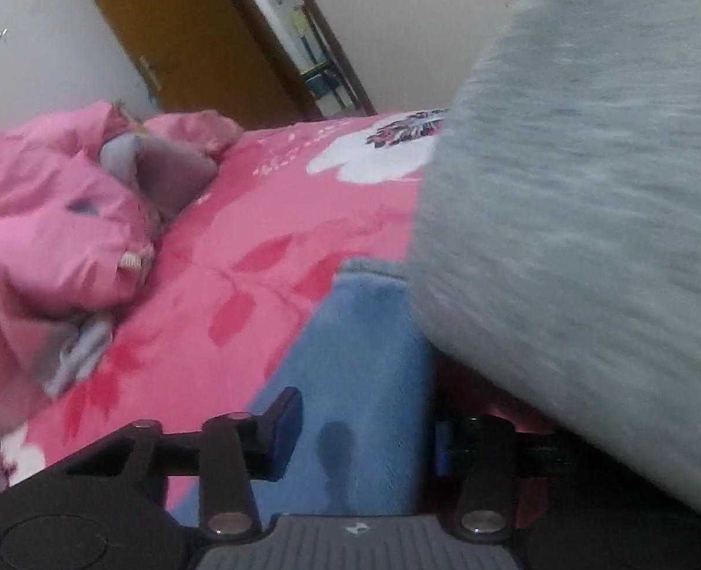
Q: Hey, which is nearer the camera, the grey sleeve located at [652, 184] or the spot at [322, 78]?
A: grey sleeve located at [652, 184]
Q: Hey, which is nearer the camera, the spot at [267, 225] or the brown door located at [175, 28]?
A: spot at [267, 225]
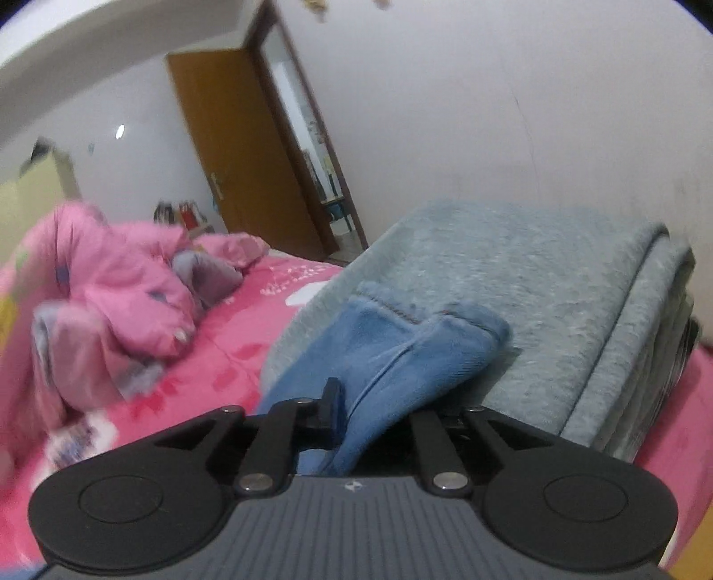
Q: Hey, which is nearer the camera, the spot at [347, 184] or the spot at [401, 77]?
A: spot at [401, 77]
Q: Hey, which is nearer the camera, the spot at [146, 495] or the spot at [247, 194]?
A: spot at [146, 495]
